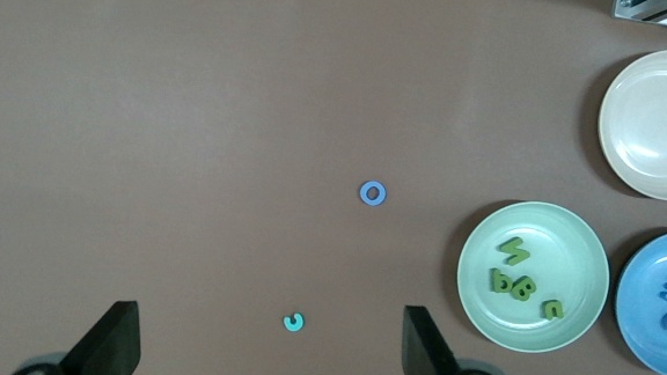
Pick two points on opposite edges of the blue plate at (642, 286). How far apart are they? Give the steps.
Real span ≈ 14.5 cm
Opposite edges: (641, 249), (641, 360)
Span in pixels = 360 − 249 = 111 px
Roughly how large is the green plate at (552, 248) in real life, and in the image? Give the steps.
Real span ≈ 19.7 cm
Opposite edges: (457, 276), (608, 276)
Span in pixels = 608 − 457 = 151 px
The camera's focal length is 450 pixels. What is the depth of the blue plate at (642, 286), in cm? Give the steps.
Depth = focal length × real span / span in pixels = 450 × 14.5 / 111 = 58.8 cm
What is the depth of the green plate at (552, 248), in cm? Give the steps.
Depth = focal length × real span / span in pixels = 450 × 19.7 / 151 = 58.7 cm
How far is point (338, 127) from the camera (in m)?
0.613
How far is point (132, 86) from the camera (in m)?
0.615
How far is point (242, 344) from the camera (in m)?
0.612
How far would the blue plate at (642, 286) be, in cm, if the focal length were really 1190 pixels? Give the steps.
Depth = focal length × real span / span in pixels = 1190 × 14.5 / 111 = 155.5 cm
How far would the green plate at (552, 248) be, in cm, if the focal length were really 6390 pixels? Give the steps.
Depth = focal length × real span / span in pixels = 6390 × 19.7 / 151 = 833.7 cm
